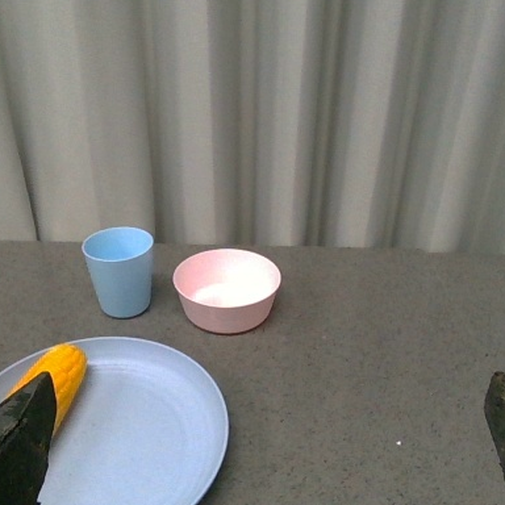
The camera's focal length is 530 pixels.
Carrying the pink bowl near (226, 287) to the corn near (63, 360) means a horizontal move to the left in the frame.
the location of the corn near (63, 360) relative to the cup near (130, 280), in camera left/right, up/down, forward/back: 45 millimeters left, 70 millimeters down and 95 millimeters back
